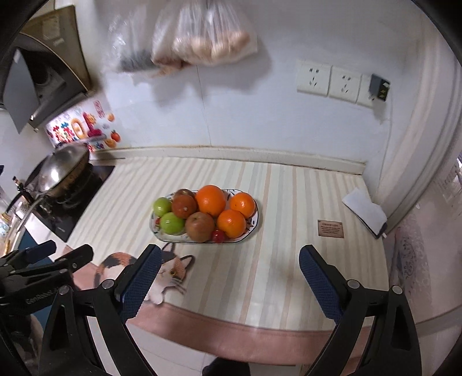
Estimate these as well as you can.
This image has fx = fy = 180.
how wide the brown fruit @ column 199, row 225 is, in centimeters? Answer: Around 6.1 centimeters across.
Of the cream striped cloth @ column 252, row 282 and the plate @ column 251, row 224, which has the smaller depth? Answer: It looks like the cream striped cloth is nearer.
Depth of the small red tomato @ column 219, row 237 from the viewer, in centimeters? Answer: It's roughly 37.1 centimeters from the lens.
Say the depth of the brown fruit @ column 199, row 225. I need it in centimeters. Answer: The camera is 36.0 centimeters from the brown fruit @ column 199, row 225.
